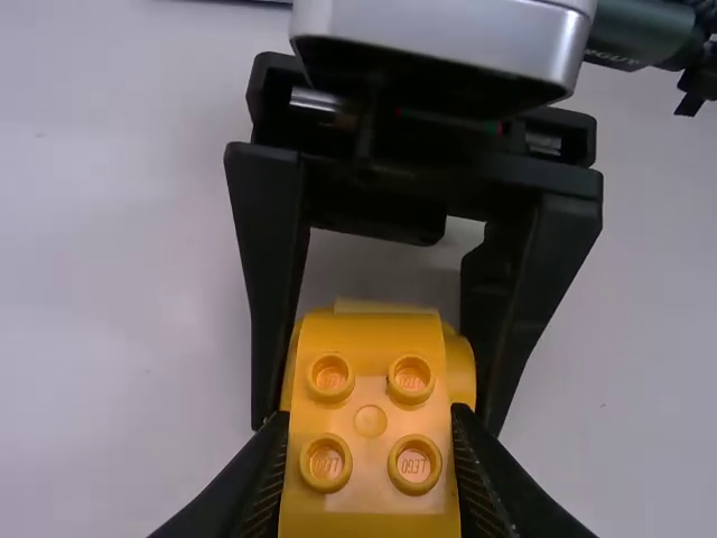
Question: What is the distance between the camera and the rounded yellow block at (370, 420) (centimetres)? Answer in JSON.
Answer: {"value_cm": 8.5}

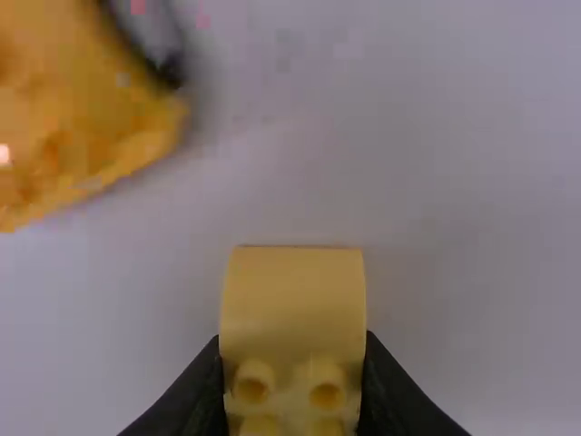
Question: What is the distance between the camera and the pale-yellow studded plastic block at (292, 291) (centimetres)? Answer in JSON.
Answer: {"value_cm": 7.9}

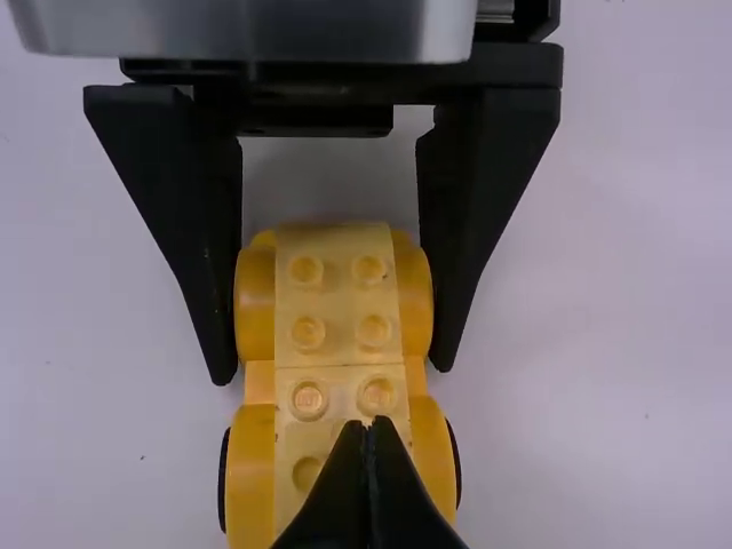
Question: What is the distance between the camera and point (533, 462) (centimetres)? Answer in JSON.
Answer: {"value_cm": 14.0}

